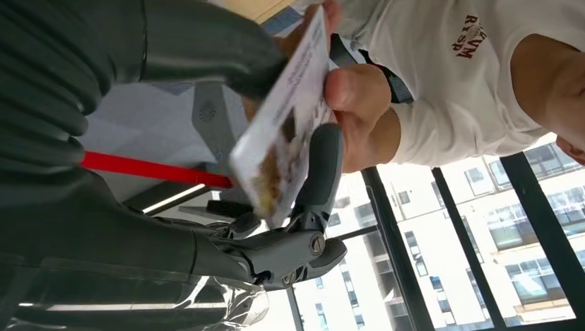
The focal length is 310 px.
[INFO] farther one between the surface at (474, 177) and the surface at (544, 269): The surface at (474, 177)
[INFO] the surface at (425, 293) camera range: 3.09 meters
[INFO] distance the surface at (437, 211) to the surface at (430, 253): 0.44 meters
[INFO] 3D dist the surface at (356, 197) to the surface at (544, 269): 1.84 meters
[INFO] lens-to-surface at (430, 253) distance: 3.16 meters
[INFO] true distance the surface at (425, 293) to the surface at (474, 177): 1.30 meters
